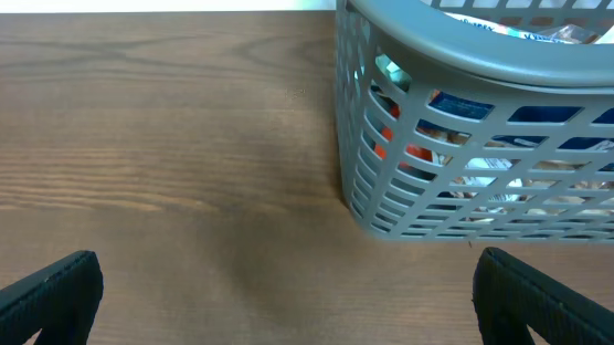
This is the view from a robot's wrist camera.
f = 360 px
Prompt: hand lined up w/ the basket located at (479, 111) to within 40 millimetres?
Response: Nope.

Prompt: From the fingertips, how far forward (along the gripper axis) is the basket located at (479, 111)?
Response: 84 millimetres.

